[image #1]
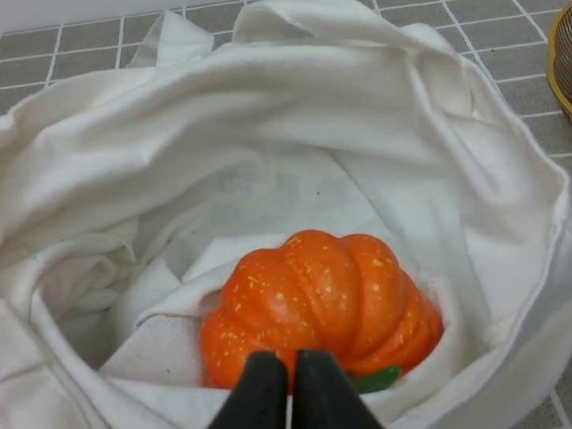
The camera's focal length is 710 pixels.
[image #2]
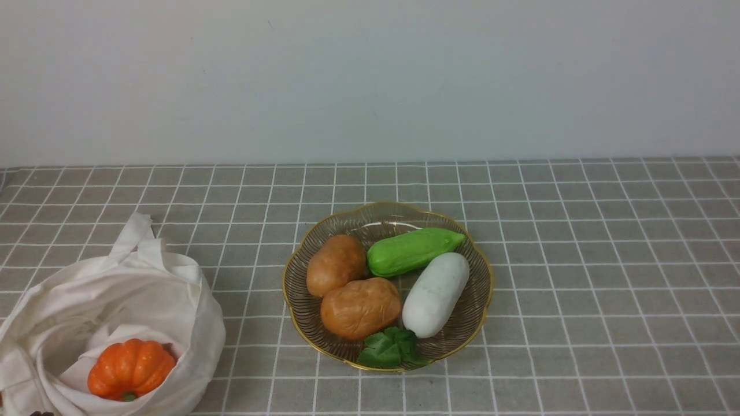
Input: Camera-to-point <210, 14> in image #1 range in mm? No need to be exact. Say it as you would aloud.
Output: five hundred forty-eight millimetres
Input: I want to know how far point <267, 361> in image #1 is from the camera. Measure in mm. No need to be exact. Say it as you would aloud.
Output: one hundred eight millimetres
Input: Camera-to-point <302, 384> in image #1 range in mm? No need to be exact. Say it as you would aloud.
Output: one hundred one millimetres
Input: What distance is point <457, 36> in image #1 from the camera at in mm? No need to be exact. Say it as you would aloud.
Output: four hundred eighty-one millimetres
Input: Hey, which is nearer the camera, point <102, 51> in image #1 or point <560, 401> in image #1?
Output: point <560, 401> in image #1
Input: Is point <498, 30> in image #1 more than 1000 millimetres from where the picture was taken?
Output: no
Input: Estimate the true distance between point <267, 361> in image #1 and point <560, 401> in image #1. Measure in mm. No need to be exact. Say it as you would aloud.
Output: one hundred eighty-eight millimetres
